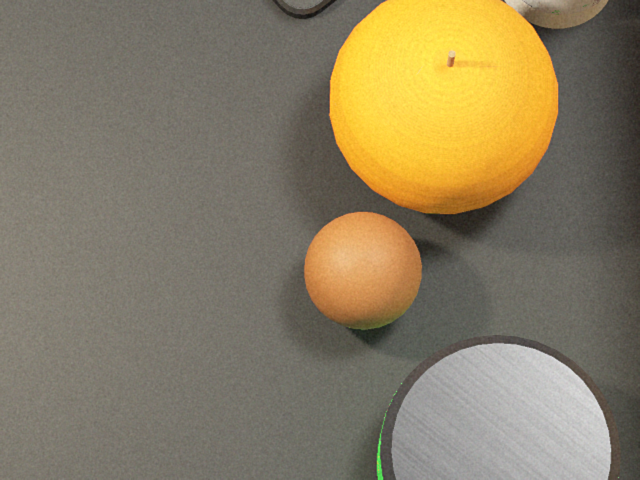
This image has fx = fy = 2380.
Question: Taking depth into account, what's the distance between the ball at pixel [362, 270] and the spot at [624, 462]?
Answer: 12.2cm

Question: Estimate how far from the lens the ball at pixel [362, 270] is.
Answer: 84.5cm

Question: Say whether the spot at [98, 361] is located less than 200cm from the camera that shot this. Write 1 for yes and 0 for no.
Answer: 1

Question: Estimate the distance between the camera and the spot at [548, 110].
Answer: 84.8cm

